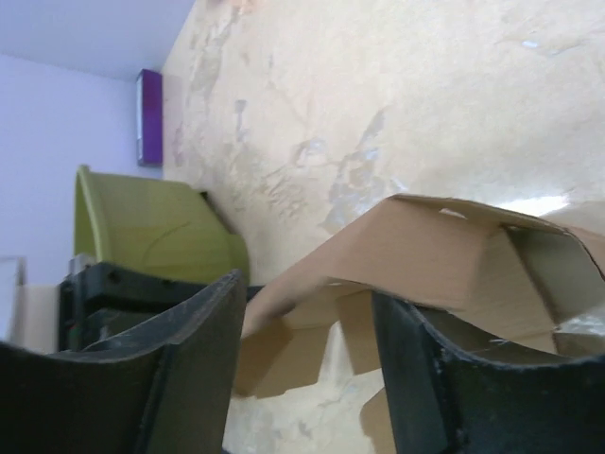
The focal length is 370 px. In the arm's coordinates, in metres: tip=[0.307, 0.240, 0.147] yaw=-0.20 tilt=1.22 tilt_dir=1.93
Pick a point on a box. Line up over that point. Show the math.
Box: at (517, 274)
Spot straight below the gripper: (479, 267)
Gap right in the image ≈ 0.020 m
Gap up in the image ≈ -0.003 m
Image right, in the arm's axes = (cos(yaw), sin(yaw)) = (cos(-0.20), sin(-0.20)) = (0.980, -0.199)
Image up, in the arm's axes = (-sin(yaw), cos(yaw)) = (0.199, 0.980)
Move = gap right × image right + gap up × image up = 0.020 × (0.980, -0.199) + (-0.003) × (0.199, 0.980) = (0.019, -0.007) m
Goal = tip + move = (0.307, 0.240) + (0.019, -0.007) = (0.326, 0.233) m
Length of the move = √(0.019² + (-0.007)²) = 0.02025 m
Lined up before moving (within 0.02 m)? 0.02025 ≥ 0.02, so no
